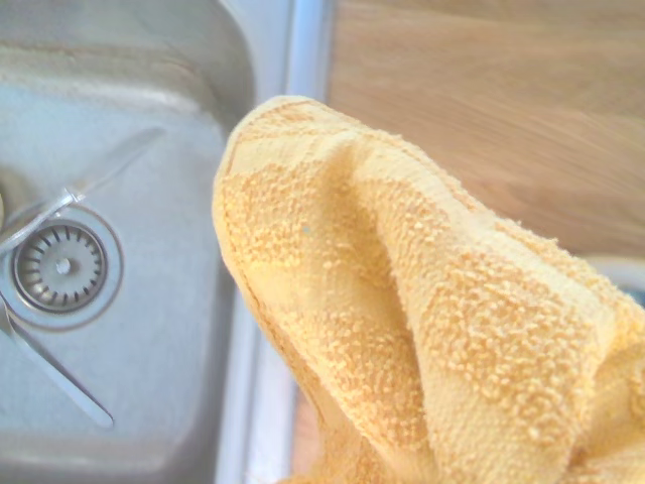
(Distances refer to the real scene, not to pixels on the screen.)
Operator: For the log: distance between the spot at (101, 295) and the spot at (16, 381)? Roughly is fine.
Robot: Approximately 0.10 m.
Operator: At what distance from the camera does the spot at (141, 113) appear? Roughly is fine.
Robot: Roughly 0.55 m.
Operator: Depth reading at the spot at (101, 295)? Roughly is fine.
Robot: It's about 0.55 m away.
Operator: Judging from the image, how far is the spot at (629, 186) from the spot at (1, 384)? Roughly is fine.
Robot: My estimate is 0.53 m.
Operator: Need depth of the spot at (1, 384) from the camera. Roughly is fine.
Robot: Roughly 0.54 m from the viewpoint.
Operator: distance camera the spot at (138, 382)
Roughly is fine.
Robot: The camera is 0.54 m from the spot at (138, 382).
